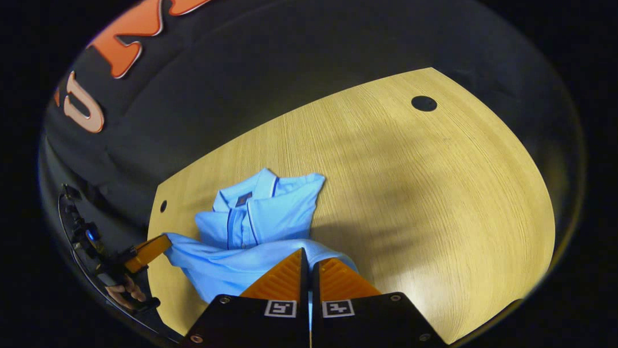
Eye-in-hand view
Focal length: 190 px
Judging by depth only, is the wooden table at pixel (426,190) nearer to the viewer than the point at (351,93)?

Yep.

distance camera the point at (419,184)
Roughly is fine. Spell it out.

Two hundred fifteen millimetres.

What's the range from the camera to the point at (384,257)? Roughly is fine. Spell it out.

One hundred eighty-five millimetres.

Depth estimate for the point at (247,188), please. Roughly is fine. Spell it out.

Three hundred forty-one millimetres.

